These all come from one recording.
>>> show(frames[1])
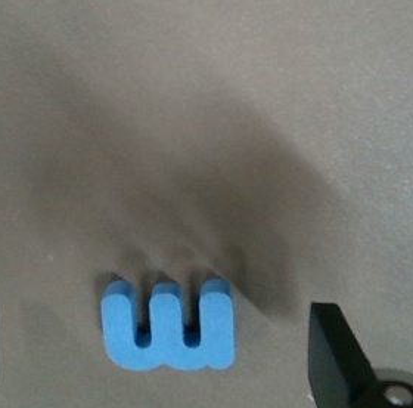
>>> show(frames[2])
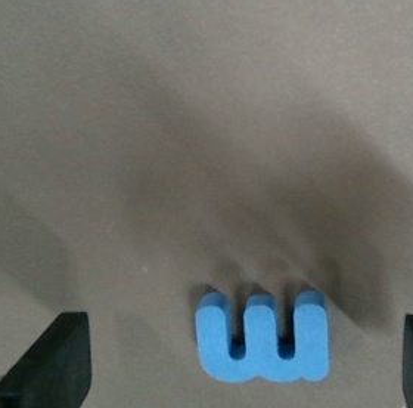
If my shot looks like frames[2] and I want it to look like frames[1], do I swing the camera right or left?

right

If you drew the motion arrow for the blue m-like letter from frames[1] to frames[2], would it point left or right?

right

